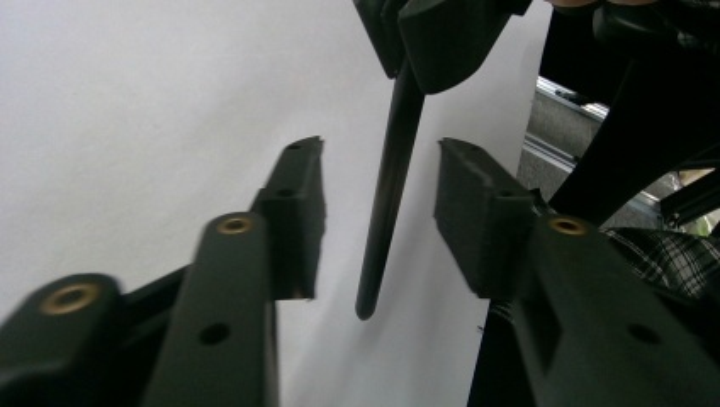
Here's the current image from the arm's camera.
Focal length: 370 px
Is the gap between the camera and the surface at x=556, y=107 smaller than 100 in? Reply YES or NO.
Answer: YES
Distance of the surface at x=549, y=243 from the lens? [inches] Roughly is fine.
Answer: 3 in
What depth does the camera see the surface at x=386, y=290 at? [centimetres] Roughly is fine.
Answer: 18 cm
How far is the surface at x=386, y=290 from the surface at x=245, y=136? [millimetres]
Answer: 115 mm
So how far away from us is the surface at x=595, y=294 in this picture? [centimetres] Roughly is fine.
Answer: 6 cm
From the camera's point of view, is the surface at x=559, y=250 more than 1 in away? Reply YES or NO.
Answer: YES
